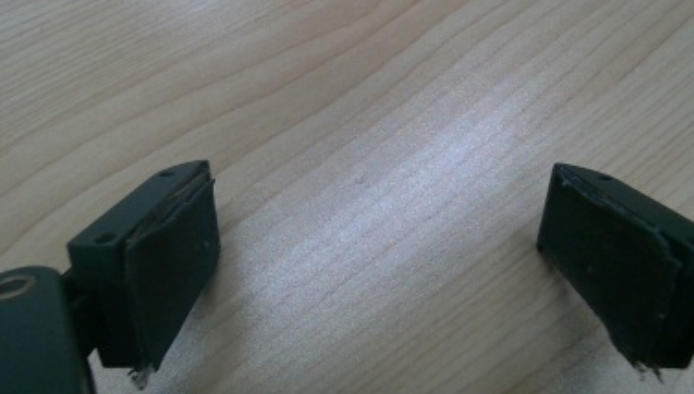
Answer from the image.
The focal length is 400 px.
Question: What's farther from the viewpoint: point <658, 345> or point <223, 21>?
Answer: point <223, 21>

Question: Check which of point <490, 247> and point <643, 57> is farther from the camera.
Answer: point <643, 57>

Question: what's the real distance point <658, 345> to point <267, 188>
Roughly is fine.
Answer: ~90mm

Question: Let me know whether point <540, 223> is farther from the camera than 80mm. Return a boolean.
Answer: true

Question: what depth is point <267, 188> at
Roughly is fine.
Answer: ~110mm

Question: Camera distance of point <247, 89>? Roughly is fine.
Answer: ~123mm

